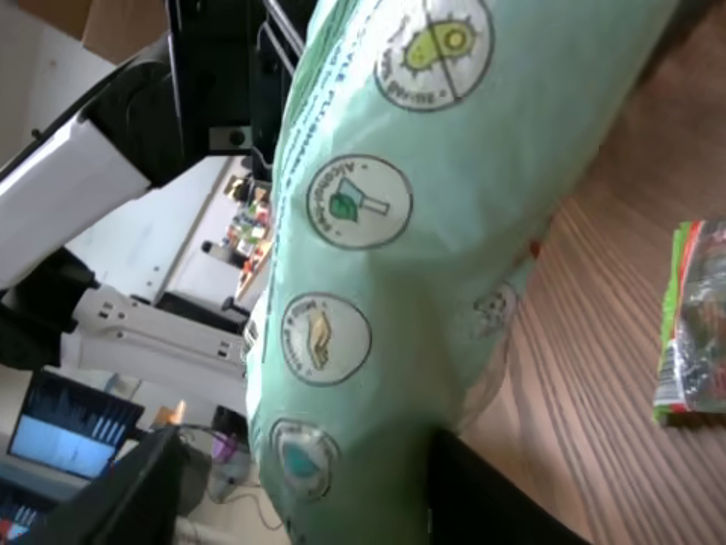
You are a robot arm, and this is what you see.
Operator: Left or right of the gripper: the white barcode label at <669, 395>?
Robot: right
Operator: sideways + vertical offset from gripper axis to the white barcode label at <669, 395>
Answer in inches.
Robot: right 8.5 inches; down 4.5 inches
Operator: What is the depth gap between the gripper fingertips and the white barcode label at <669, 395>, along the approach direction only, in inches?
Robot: 6.3 inches
